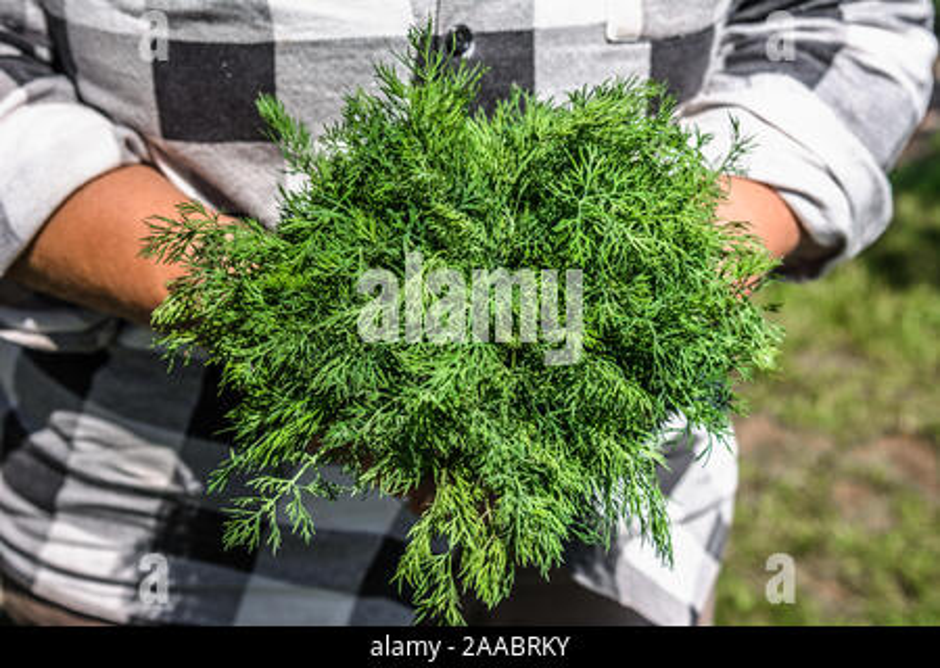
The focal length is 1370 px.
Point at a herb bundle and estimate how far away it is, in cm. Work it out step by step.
Pixel: (471, 393)
Endpoints: (170, 349), (771, 261)
Size in the image = √((771 - 170)² + (349 - 261)²) = 607 px
True size ≈ 30.1 cm
Depth = focal length · true size / size in the image = 1370 · 30.1 / 607 = 67.9 cm
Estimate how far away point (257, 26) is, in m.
0.738
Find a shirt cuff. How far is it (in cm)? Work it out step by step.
Pixel: (799, 163)
Endpoints: (717, 76), (870, 243)
Size in the image = √((870 - 717)² + (243 - 76)²) = 226 px
True size ≈ 13.8 cm
Depth = focal length · true size / size in the image = 1370 · 13.8 / 226 = 83.7 cm
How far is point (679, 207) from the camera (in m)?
0.690
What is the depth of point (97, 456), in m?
0.852
